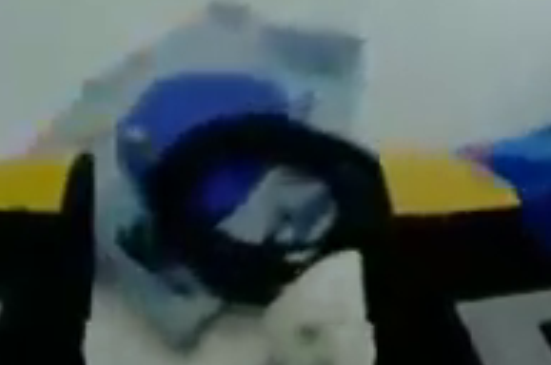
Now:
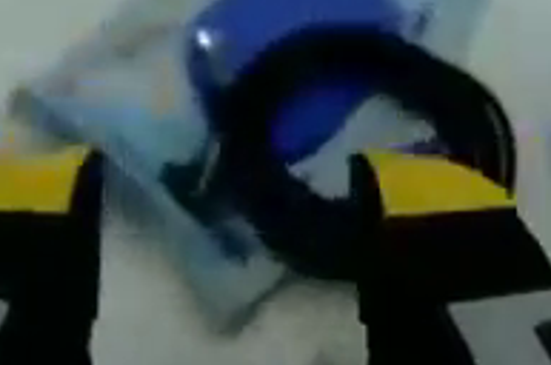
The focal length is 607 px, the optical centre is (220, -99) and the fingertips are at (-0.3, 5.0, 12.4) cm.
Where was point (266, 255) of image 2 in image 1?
[205, 291]
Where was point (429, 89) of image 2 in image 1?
[319, 159]
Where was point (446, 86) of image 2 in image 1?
[333, 155]
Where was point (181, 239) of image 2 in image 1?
[135, 282]
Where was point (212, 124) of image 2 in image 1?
[146, 198]
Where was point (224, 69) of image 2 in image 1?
[151, 154]
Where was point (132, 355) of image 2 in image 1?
out of view
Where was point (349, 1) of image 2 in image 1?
[244, 96]
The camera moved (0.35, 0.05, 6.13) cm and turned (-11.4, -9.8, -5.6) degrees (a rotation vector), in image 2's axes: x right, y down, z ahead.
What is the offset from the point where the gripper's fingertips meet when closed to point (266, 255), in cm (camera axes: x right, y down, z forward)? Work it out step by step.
In image 1: (205, 291)
Lens distortion: too large to triangulate
Depth by eye: about 16.3 cm
Right of the camera: about 1.4 cm
Down from the camera: about 10.9 cm
From the fingertips = (right, down, depth) - fingertips = (1.4, 10.9, 16.3) - (-0.3, 5.0, 12.4) = (1.7, 5.9, 3.9) cm
If I closed now, would that point be between the fingertips? no
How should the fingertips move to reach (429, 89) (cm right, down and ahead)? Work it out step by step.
In image 1: (319, 159)
Lens distortion: too large to triangulate
Depth by eye: about 22.3 cm
Right of the camera: about 8.3 cm
Down from the camera: about 7.5 cm
From the fingertips = (right, down, depth) - fingertips = (8.3, 7.5, 22.3) - (-0.3, 5.0, 12.4) = (8.6, 2.5, 9.9) cm
If I closed now, would that point be between the fingertips? no
